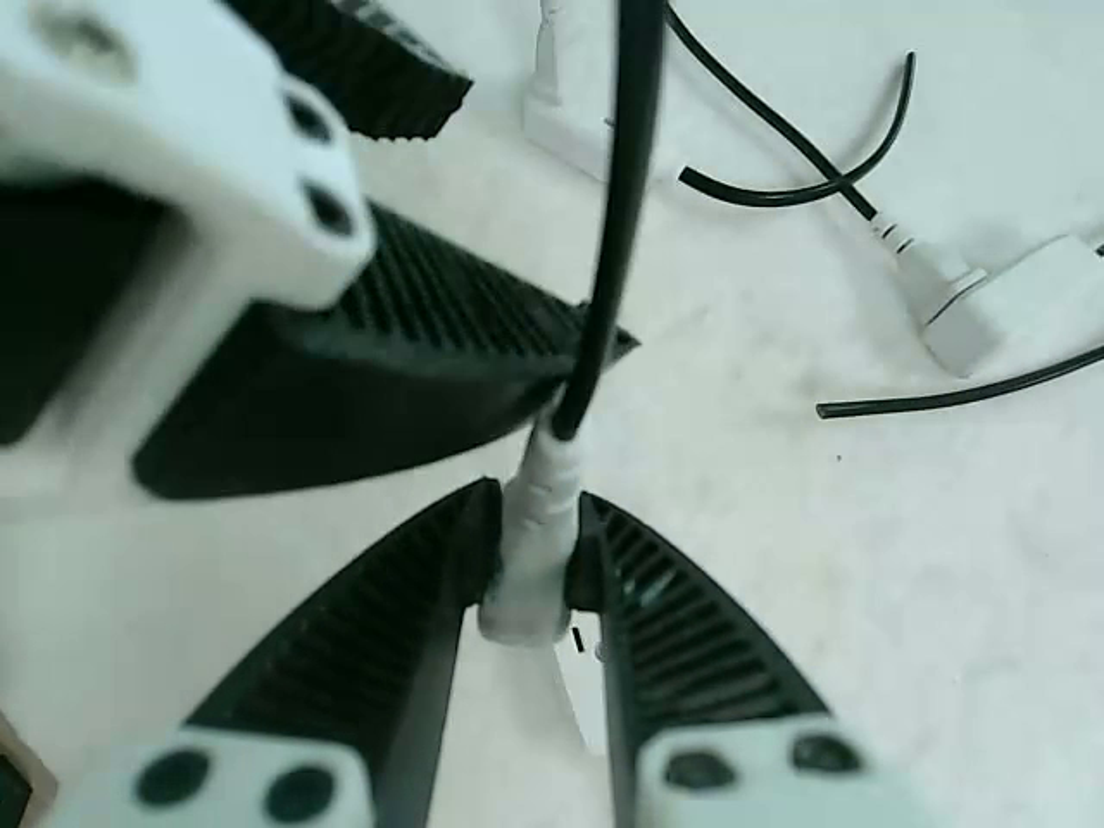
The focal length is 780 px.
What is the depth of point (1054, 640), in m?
0.235
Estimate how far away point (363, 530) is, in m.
0.230
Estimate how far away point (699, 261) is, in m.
0.264
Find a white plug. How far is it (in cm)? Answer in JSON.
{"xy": [521, 595], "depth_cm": 12.6}
